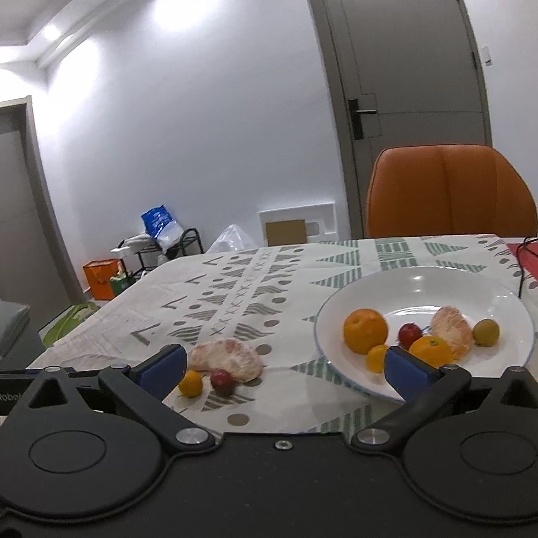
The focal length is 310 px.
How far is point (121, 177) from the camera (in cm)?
200.1
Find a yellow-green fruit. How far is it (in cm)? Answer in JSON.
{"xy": [487, 331], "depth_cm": 23.1}
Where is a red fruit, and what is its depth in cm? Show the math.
Position in the image: (223, 382)
Opposite edges: (212, 371), (232, 393)
Size in the image = √((232 − 212)² + (393 − 371)²) = 30 px
Real size ≈ 2.6 cm
Distance = focal length × real size / size in the image = 310 × 2.6 / 30 = 26.9 cm
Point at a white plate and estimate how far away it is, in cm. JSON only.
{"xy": [407, 296], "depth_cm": 32.6}
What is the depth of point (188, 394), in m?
0.26
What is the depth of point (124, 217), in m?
2.14
